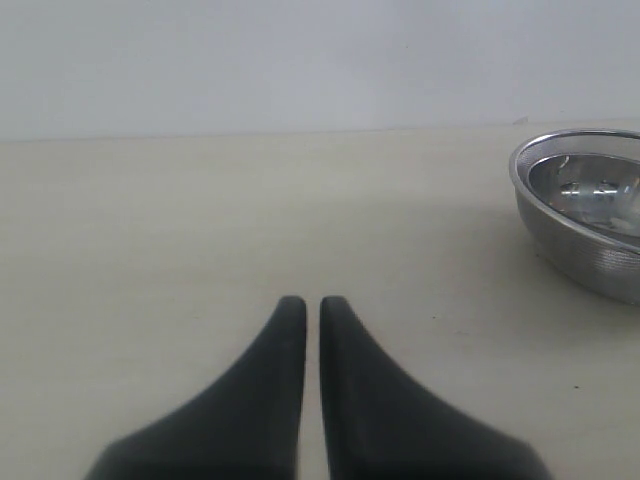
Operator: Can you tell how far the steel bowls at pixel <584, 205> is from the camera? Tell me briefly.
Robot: Close to 17.9 inches.
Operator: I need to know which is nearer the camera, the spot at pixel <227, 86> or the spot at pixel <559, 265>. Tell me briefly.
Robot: The spot at pixel <559, 265>, by the look of it.
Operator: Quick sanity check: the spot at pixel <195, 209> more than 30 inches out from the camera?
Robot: no
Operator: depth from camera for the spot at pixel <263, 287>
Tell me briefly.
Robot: Approximately 16.3 inches.
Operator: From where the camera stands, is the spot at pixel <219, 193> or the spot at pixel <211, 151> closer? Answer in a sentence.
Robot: Pretty sure it's the spot at pixel <219, 193>.
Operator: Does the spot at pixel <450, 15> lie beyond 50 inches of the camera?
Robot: no
